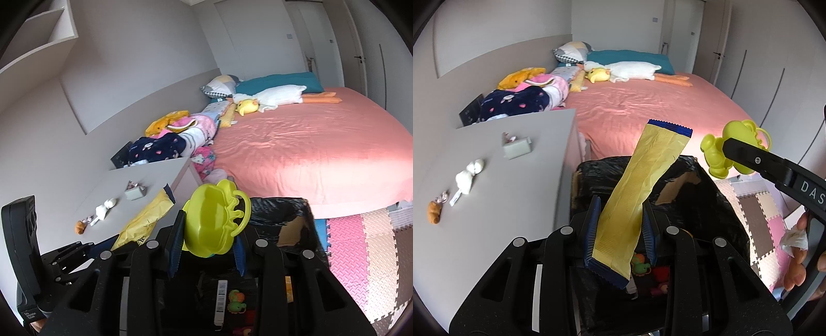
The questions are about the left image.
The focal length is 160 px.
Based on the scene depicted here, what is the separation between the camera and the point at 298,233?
0.37 metres

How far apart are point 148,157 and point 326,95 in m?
1.54

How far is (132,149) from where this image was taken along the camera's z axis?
72.6cm

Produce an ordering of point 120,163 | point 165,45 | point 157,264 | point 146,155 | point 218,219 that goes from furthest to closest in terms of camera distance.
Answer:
point 165,45, point 120,163, point 146,155, point 218,219, point 157,264

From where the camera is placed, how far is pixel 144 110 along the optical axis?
0.91m

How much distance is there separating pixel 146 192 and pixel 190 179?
0.13m

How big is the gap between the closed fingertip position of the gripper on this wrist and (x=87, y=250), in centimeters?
16.3

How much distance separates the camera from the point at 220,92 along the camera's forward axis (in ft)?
5.32

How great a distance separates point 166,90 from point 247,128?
698mm

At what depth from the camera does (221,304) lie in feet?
1.08

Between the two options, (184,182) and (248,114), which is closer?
(184,182)

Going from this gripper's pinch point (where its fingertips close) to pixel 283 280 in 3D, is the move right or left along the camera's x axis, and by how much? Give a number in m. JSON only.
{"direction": "right", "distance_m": 0.030}

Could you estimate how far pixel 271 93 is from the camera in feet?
4.10

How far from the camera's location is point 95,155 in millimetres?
612

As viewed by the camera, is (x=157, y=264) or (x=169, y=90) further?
(x=169, y=90)

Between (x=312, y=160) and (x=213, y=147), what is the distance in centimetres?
61.7

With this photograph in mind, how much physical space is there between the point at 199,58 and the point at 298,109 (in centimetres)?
143.5

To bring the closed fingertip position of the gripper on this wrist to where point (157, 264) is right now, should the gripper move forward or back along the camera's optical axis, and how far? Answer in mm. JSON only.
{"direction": "back", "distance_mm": 65}

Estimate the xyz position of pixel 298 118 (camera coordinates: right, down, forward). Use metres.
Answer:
(0.673, -0.418, 0.983)

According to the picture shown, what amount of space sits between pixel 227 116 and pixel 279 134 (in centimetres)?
56.4

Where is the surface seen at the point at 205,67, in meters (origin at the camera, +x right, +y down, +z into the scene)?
(-0.032, -1.463, 1.811)

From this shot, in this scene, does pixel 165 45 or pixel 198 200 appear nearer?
pixel 198 200

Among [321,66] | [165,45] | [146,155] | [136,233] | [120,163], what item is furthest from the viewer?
[321,66]

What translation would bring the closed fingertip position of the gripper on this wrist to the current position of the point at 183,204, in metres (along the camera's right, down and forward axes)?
(-0.068, 0.043, 0.289)

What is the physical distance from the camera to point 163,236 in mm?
87

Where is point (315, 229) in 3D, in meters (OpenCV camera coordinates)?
(0.200, 0.102, 0.231)

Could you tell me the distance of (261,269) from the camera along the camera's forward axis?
0.06 meters
